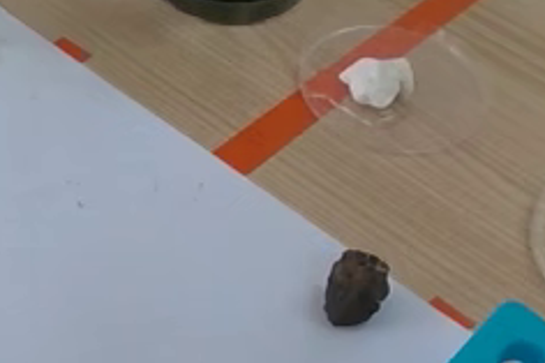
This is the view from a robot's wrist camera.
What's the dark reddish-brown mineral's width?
0.024 metres, roughly.
